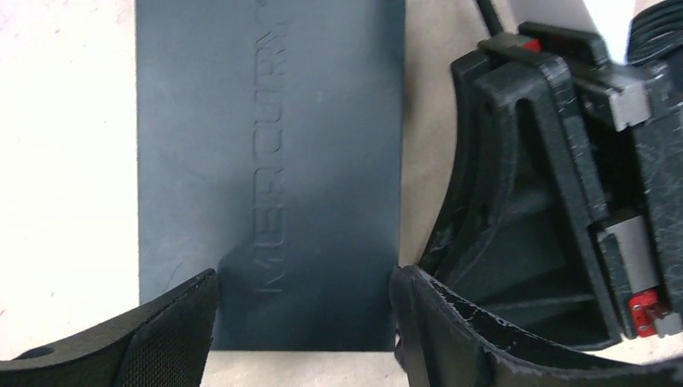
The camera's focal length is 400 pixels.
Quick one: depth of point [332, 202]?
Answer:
15.2 centimeters
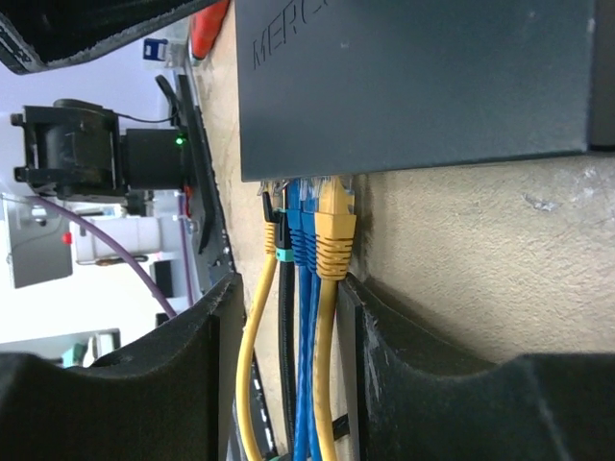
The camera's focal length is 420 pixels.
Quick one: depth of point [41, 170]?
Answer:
33.7 centimeters
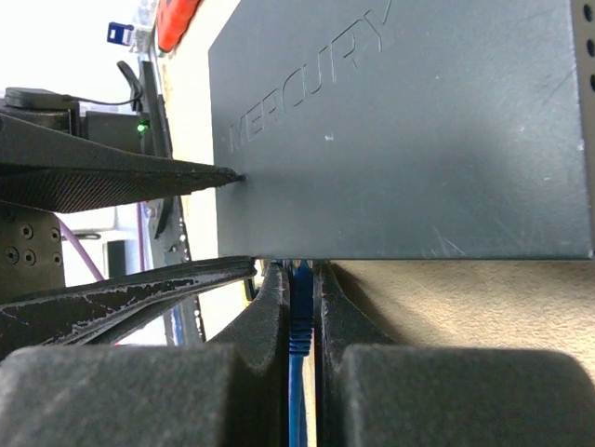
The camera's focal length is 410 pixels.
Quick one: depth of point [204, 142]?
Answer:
29.3 centimeters
